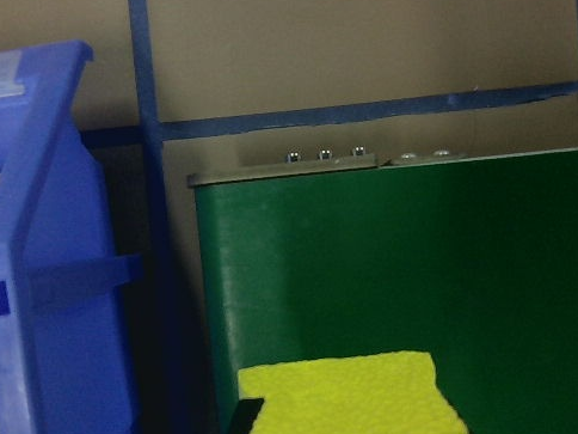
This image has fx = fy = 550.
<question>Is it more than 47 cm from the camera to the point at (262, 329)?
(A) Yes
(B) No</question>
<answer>(B) No</answer>
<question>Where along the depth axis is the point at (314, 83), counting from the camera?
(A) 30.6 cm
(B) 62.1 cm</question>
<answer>(A) 30.6 cm</answer>
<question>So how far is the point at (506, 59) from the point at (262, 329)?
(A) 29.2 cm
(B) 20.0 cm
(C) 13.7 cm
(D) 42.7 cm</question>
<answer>(B) 20.0 cm</answer>
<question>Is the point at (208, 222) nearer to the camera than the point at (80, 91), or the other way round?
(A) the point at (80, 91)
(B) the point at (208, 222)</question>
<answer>(B) the point at (208, 222)</answer>
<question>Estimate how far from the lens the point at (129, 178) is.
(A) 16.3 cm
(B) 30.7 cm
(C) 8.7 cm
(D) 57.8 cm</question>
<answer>(B) 30.7 cm</answer>
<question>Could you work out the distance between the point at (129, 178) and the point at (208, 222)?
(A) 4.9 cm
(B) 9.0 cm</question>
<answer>(B) 9.0 cm</answer>
